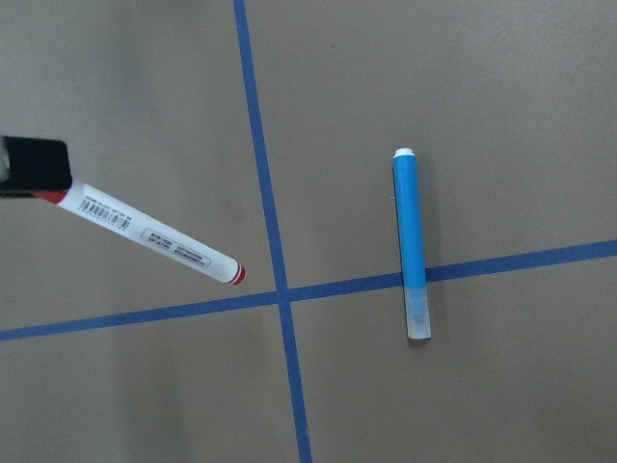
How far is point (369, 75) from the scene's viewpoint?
1.114 ft

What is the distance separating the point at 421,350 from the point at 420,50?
0.218 m

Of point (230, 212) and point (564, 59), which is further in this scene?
point (230, 212)

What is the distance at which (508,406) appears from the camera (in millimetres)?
294

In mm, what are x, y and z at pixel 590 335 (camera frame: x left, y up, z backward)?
(-179, -67, -281)

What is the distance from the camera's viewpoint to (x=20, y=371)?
437 mm

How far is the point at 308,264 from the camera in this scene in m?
0.346

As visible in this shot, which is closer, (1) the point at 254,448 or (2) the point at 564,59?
(2) the point at 564,59

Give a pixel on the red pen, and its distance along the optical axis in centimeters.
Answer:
(154, 236), 23.1 centimeters

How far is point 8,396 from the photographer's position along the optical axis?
44.0 centimetres

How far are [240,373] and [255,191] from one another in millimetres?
148

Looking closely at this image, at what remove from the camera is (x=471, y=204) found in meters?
0.310

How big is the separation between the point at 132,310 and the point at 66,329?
8.0 cm

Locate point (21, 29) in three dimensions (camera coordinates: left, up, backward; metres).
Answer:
(0.304, 0.212, -0.468)

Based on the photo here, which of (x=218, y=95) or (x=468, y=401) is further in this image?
(x=218, y=95)

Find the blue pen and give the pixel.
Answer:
[411, 231]

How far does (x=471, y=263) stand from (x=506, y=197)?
0.167 feet

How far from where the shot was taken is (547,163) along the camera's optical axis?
0.972ft

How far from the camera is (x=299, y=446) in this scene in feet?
1.110
